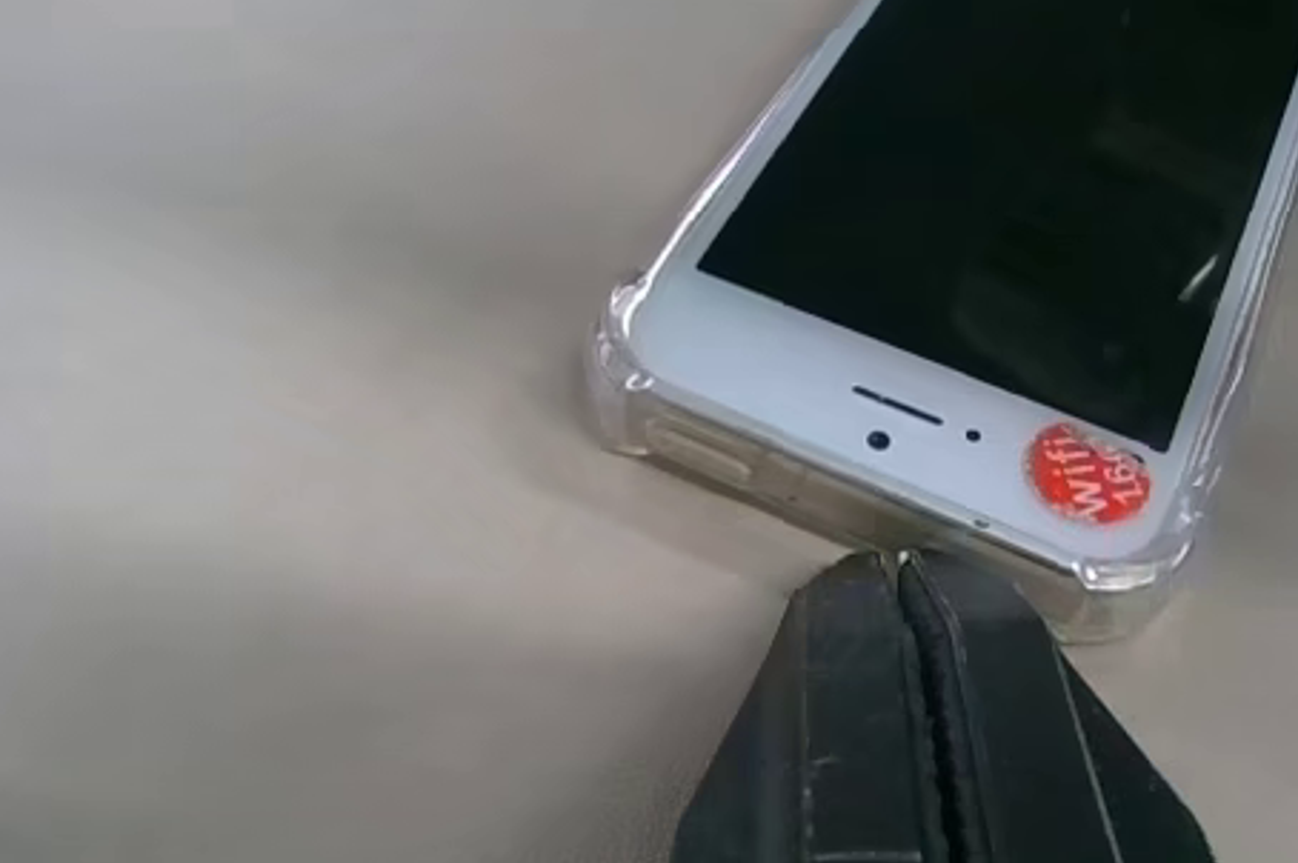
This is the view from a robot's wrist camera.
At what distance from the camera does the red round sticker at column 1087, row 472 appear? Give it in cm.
10.6 cm.
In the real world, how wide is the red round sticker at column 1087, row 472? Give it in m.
0.012 m.
